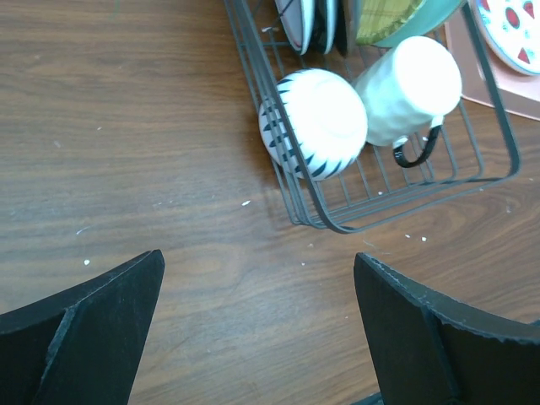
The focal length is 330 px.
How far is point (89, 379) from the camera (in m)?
0.090
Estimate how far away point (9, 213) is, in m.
0.257
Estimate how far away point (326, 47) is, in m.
0.305
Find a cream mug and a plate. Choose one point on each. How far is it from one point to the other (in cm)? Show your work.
Cream mug: at (409, 89), depth ≈ 29.9 cm
Plate: at (297, 13), depth ≈ 29.3 cm
Gap across the image ≈ 12.3 cm
Depth gap = 29.9 - 29.3 = 0.6 cm
Straight-line distance = sqrt(gap across the image^2 + depth gap^2) = sqrt(12.3^2 + 0.6^2) = 12.3 cm
